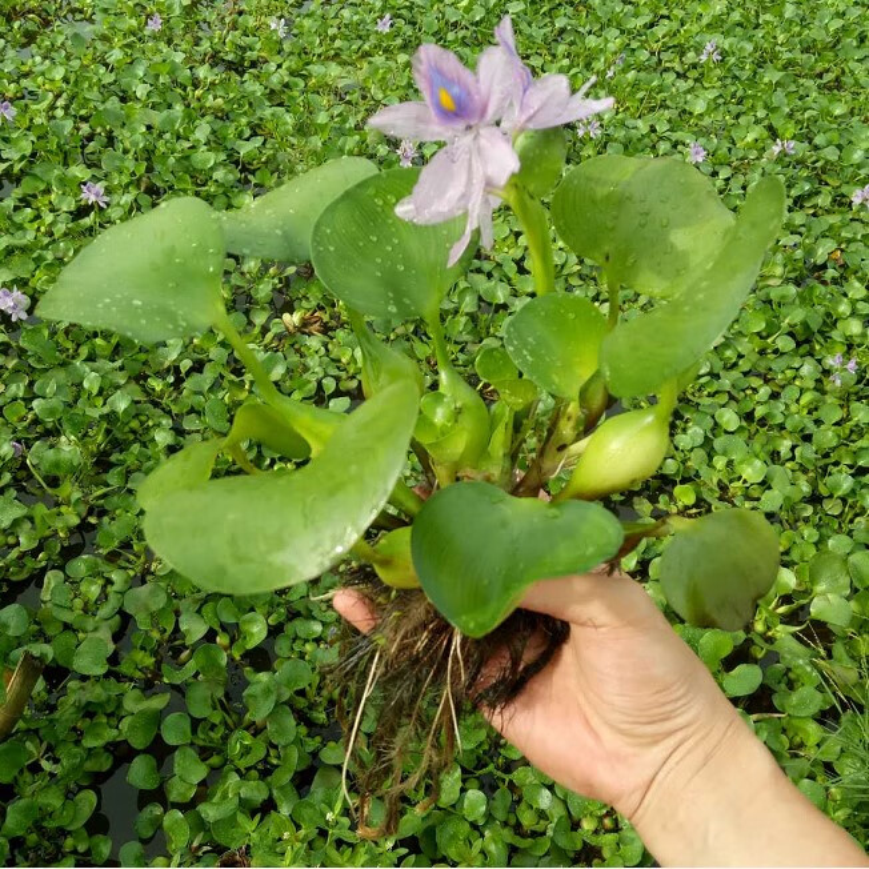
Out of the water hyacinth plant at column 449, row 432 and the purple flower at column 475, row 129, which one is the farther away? the water hyacinth plant
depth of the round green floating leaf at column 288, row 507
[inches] 19.6 inches
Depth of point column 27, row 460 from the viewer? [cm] 95.3 centimetres
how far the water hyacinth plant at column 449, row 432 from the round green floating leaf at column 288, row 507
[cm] 15.5 centimetres
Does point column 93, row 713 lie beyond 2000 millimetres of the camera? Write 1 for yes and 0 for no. 0
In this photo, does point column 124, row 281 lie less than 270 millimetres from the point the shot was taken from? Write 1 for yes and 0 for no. 0
